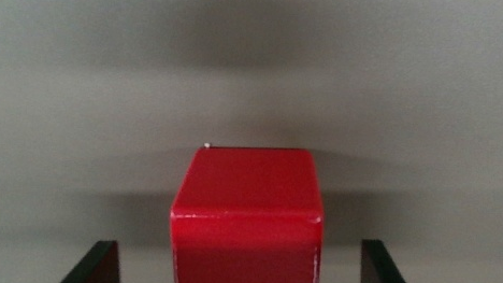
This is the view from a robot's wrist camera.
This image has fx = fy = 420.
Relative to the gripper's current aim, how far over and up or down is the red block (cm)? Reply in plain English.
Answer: Shift it 0.4 cm to the right and 2.9 cm up.
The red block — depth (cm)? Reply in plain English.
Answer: Estimated at 13.0 cm.
